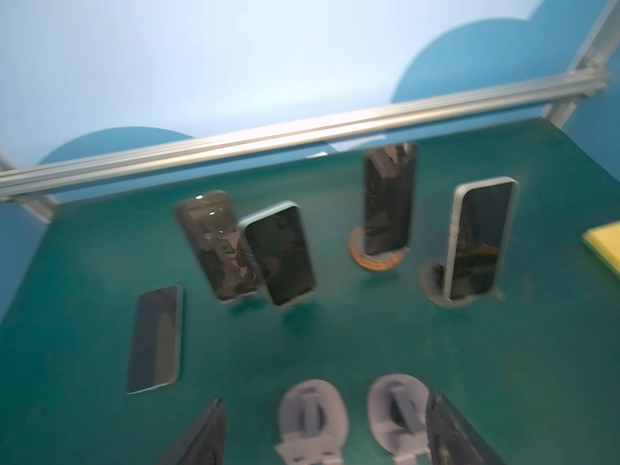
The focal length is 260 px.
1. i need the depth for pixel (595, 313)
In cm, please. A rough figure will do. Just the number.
34
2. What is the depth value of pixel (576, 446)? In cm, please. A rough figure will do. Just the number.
26
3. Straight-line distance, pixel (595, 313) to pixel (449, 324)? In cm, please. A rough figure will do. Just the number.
21
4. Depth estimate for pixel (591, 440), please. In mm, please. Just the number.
261
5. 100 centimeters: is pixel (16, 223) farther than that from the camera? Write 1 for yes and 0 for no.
0
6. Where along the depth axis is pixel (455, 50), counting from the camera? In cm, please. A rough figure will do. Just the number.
51
